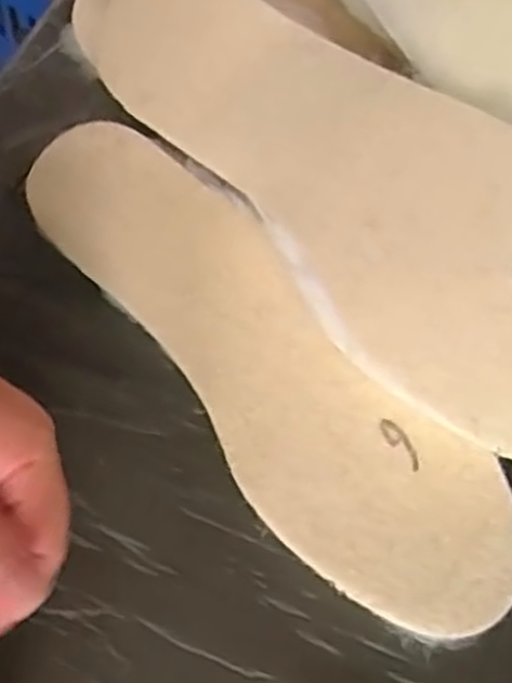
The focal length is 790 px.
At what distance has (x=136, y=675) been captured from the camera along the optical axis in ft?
0.97

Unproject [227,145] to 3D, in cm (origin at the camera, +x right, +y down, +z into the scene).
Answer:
(-1.1, -7.8, 31.4)

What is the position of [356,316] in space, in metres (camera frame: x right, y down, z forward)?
(0.037, -0.009, 0.291)

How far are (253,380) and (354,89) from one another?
0.12 m

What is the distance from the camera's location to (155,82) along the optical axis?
1.072 ft

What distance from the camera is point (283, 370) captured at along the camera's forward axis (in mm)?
328

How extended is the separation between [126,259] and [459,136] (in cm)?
15.1

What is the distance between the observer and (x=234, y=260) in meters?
0.34

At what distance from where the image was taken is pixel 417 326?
0.928 ft

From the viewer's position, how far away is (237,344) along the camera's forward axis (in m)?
0.33

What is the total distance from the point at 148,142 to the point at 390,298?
15.1 cm

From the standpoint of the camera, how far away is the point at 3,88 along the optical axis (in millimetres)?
408

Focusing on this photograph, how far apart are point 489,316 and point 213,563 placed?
14.4cm

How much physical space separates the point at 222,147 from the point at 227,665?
0.660ft

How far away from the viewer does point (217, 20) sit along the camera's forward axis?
0.32 metres

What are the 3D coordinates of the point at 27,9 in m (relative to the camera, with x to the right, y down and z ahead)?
(-0.222, -0.323, 0.759)

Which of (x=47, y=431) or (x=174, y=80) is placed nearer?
(x=47, y=431)

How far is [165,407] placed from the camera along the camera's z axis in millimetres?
343
